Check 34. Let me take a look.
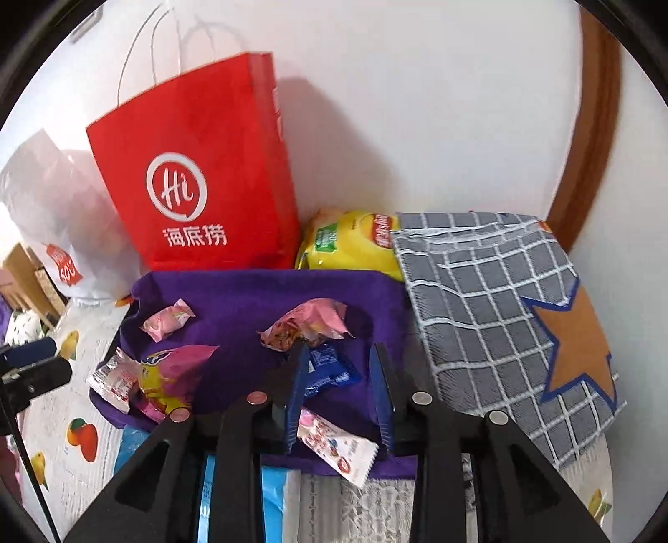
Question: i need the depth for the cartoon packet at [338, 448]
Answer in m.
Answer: approx. 0.149 meters

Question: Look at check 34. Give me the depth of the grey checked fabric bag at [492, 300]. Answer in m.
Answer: approx. 0.259 meters

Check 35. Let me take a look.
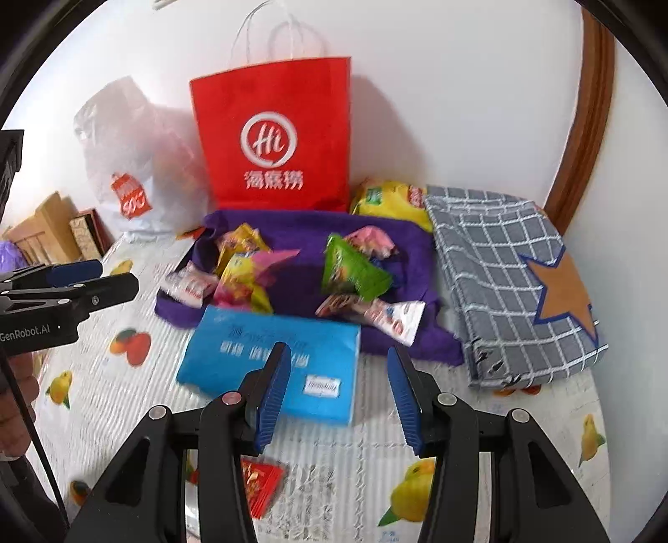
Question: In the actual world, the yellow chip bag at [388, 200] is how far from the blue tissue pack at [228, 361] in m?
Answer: approx. 0.335 meters

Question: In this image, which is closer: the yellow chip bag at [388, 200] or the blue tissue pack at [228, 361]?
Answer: the blue tissue pack

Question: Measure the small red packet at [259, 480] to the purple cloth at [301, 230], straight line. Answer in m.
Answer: approx. 0.341 meters

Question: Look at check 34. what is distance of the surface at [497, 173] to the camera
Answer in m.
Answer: approx. 0.315 meters

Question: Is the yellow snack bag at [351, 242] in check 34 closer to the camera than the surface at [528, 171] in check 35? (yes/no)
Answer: yes

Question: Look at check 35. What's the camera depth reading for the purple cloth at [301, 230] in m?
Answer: approx. 0.396 meters

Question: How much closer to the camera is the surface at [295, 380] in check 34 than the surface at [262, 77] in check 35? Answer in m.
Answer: 0.152 meters

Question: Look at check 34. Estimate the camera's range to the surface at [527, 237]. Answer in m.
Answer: approx. 0.270 meters

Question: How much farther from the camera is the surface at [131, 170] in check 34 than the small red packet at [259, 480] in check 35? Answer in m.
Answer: 0.033 meters

